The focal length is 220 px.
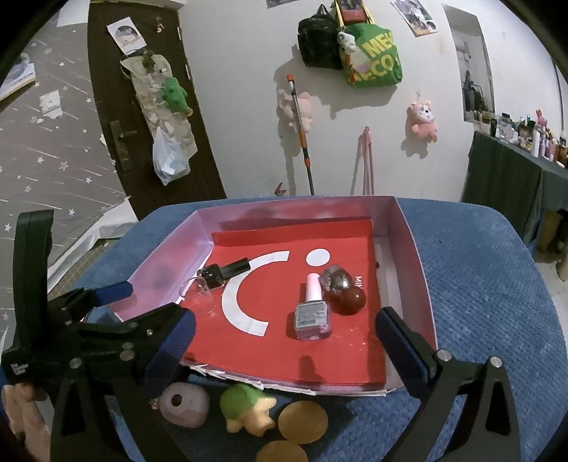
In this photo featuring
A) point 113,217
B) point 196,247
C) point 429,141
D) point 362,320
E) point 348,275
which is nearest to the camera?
point 362,320

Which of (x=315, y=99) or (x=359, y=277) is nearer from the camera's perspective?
(x=359, y=277)

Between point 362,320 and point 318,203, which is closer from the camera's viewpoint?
point 362,320

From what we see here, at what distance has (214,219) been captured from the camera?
35.4 cm

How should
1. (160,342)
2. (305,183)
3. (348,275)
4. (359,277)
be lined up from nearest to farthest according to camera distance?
(160,342), (348,275), (359,277), (305,183)

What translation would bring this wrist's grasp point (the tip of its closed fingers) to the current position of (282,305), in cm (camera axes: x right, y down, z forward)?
(-0.3, 3.1, 11.5)

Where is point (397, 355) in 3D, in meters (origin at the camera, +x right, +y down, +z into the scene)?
(0.050, 0.048, 0.079)

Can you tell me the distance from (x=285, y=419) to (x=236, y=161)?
1.56m

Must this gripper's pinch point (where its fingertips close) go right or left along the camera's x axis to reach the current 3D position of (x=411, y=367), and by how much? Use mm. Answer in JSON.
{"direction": "right", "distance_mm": 49}

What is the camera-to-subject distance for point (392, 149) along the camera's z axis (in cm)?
114.2

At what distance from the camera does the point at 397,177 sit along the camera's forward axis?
124.5 centimetres

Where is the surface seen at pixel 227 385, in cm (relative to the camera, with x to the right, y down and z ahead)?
(-5.5, 13.3, 17.4)

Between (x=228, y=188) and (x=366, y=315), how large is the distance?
1.59 metres

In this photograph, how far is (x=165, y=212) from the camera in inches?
23.69

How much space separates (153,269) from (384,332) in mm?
291

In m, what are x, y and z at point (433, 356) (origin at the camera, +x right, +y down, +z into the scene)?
(0.057, 0.042, 0.061)

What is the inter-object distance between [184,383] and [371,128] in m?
1.41

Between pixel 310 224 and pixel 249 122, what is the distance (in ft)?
4.11

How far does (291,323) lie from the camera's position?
0.22 meters

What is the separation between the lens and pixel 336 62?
0.82m

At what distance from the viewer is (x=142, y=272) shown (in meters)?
0.25

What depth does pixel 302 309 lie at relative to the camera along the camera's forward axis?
209 mm

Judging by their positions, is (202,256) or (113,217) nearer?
(202,256)

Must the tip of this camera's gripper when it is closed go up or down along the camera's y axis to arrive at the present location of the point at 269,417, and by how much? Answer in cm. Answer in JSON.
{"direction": "down", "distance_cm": 9.4}

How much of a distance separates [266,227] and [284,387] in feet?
0.80

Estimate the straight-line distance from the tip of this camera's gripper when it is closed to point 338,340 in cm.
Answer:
9.6

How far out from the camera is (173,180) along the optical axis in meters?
1.08
